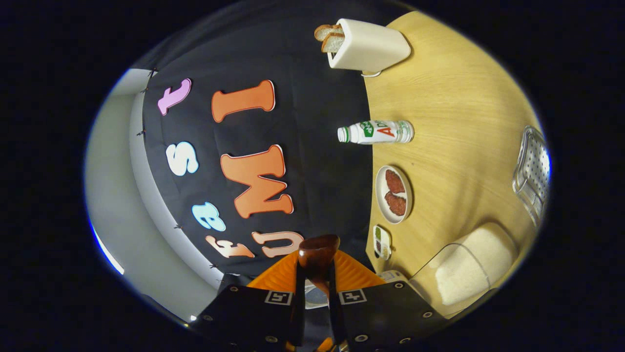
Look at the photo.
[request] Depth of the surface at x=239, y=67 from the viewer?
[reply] 494 millimetres
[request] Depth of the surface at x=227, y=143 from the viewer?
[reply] 627 millimetres
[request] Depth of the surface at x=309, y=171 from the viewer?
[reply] 745 millimetres
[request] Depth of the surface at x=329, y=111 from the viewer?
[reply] 636 millimetres
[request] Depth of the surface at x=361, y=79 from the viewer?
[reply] 576 millimetres
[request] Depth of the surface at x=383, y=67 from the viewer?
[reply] 304 millimetres
